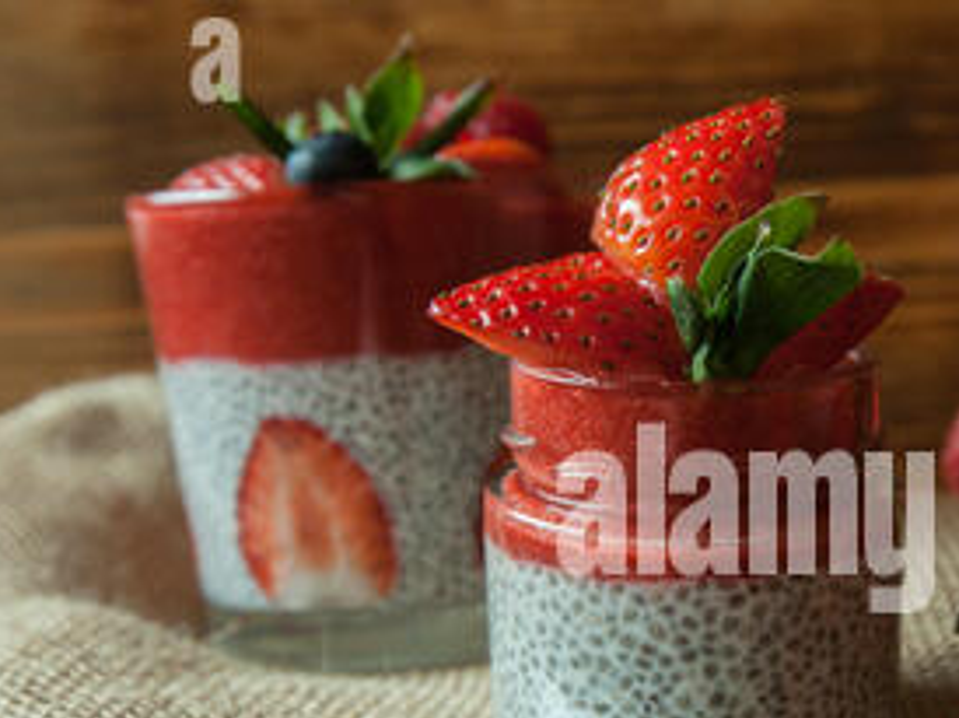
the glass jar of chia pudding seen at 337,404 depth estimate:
35.4 cm
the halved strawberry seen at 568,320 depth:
28.9 cm
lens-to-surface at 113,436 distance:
44.0 cm
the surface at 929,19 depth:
46.9 cm
